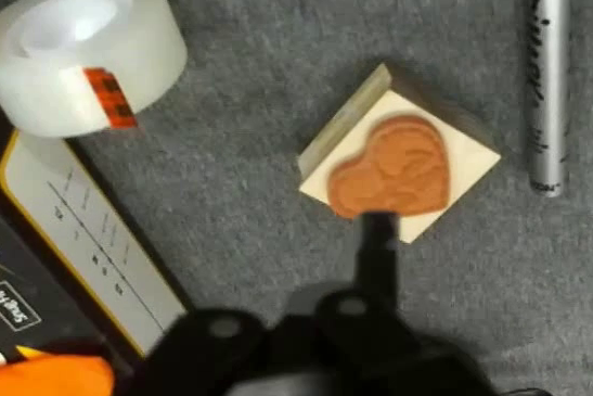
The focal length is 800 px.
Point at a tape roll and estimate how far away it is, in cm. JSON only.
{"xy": [80, 53], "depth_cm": 20.9}
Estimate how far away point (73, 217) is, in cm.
26.2
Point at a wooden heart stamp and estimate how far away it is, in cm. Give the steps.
Position in the image: (392, 180)
Edges: (334, 169), (448, 164)
Size in the image = √((448 - 334)² + (169 - 164)²) = 114 px
Actual size ≈ 4.0 cm
Depth = focal length × actual size / size in the image = 800 × 4.0 / 114 = 28.1 cm
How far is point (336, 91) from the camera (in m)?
0.280
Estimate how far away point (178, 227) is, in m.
0.314
